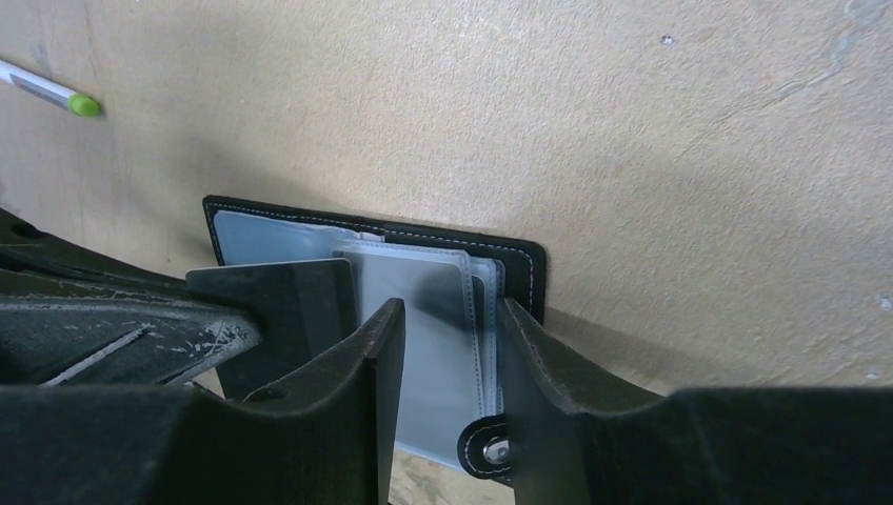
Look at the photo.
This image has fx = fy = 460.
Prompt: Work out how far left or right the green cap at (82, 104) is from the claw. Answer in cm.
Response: left 17.8 cm

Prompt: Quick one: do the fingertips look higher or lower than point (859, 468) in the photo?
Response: higher

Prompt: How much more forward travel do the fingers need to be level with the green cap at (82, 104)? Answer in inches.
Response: 4.5 in

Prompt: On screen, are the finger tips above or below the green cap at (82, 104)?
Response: below

